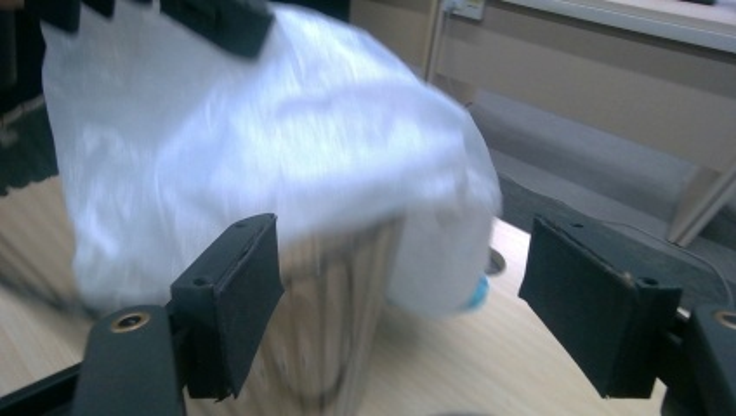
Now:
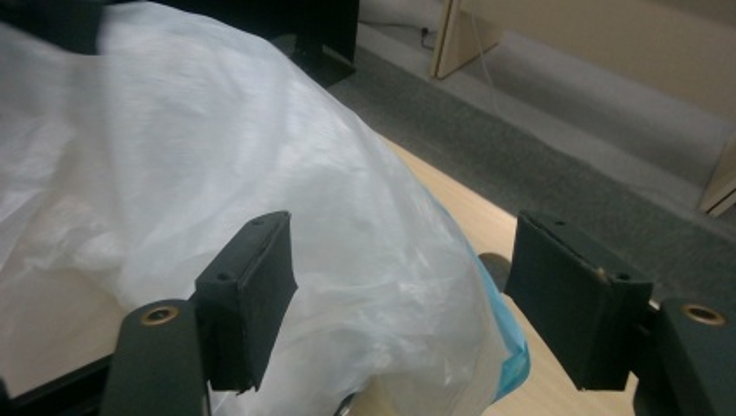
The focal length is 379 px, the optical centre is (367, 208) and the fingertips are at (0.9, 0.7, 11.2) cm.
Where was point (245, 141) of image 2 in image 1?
[322, 77]
